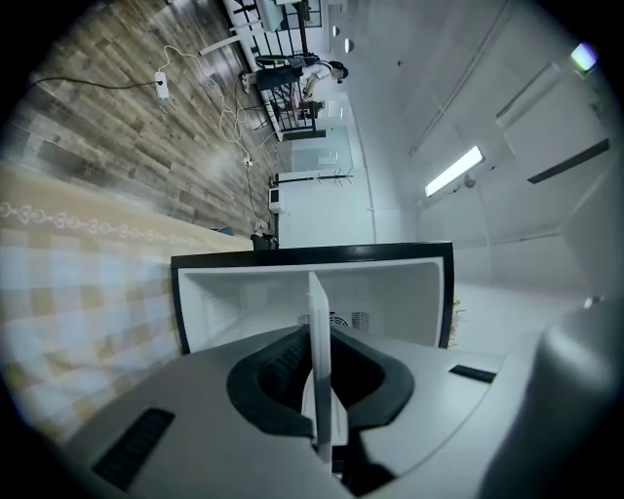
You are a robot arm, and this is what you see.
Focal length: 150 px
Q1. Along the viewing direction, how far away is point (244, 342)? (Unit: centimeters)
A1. 7.2 centimeters

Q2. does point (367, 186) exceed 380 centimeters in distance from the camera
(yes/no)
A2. no

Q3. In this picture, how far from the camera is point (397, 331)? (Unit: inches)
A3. 9.8 inches

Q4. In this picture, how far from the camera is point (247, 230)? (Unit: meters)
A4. 1.974 meters

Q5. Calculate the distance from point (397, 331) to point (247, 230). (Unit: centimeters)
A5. 209.5 centimeters

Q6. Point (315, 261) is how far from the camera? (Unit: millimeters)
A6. 170 millimeters

